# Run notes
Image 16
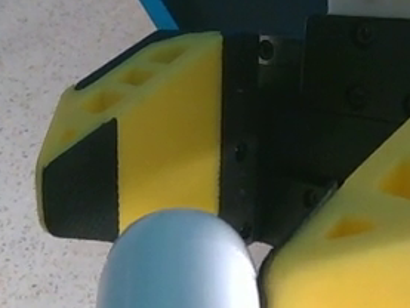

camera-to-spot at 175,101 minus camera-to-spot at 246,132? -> Something like -1.0 inches.
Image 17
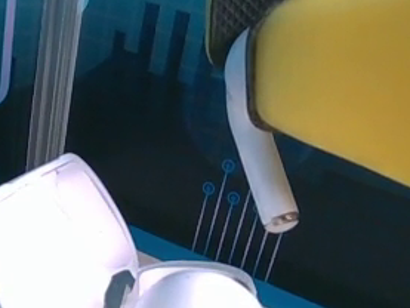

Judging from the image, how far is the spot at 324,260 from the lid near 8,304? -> I'd say 27.9 inches.
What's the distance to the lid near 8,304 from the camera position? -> Estimated at 1.7 inches.
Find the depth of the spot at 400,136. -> Looks like 2.9 inches.
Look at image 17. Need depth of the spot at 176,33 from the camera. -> Somewhere near 29.0 inches.
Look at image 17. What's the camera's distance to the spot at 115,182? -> About 32.5 inches.
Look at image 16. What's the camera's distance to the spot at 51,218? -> Roughly 4.6 inches from the viewpoint.
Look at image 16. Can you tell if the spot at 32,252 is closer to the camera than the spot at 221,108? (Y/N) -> N.
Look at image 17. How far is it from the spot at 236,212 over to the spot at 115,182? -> About 7.2 inches.
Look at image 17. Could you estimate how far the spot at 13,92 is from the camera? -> Maybe 30.1 inches.
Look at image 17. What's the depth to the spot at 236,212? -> I'd say 29.9 inches.
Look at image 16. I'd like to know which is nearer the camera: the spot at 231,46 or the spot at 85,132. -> That's the spot at 85,132.
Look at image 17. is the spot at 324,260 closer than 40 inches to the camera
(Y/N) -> Y.
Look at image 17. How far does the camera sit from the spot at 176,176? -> That's 30.8 inches.
